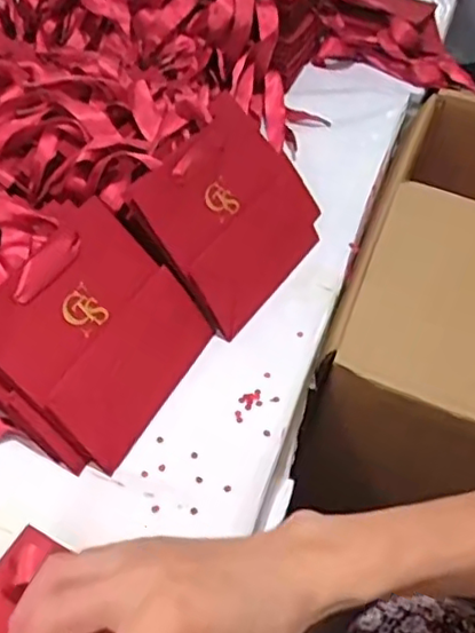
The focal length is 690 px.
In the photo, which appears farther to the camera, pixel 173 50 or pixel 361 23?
pixel 361 23

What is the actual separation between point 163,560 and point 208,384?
20.0cm

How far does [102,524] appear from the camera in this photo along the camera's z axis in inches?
17.18

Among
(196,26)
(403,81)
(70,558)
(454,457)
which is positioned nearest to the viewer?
(70,558)

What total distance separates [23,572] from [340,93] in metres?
0.574

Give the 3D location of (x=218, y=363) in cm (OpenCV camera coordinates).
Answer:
(-1.5, 3.5, 51.9)

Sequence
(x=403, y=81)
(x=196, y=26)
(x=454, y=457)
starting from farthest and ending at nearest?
(x=403, y=81) > (x=196, y=26) > (x=454, y=457)

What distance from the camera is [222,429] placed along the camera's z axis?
485mm

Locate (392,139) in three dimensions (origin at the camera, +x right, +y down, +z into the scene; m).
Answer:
(0.162, -0.187, 0.721)

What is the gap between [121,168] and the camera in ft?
1.699

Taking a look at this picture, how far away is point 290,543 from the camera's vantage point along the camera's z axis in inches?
13.55

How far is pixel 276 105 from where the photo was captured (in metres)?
0.685

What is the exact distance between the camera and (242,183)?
0.550 metres

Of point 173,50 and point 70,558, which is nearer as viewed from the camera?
point 70,558

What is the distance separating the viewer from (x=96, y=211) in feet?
1.603

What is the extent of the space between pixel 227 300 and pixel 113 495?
6.59 inches

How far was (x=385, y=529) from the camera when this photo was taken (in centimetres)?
34.7

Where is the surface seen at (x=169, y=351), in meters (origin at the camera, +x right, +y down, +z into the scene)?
(-0.050, 0.026, 0.505)

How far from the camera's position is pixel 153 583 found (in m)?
0.300

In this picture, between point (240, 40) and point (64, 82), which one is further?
point (240, 40)

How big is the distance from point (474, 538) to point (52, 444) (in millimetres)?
259

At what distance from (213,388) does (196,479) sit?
72 mm

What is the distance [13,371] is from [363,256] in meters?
0.339
